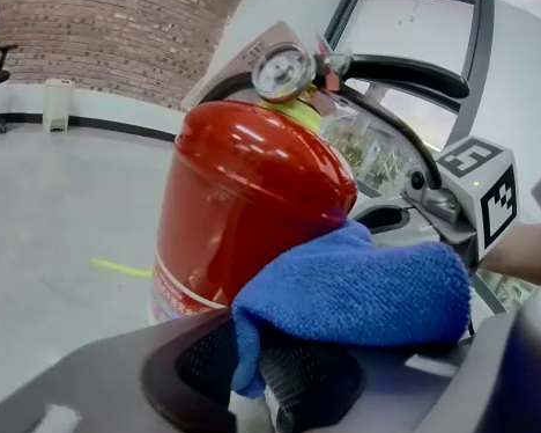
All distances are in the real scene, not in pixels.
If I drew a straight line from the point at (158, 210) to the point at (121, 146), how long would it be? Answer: ~883 millimetres
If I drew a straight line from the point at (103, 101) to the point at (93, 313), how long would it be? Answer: ~1866 millimetres
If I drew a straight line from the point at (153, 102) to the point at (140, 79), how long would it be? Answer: ~263 millimetres
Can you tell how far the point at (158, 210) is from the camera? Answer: ~610 millimetres
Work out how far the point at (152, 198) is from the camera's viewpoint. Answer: ~650 millimetres
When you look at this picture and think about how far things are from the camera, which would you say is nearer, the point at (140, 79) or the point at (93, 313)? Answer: The point at (93, 313)
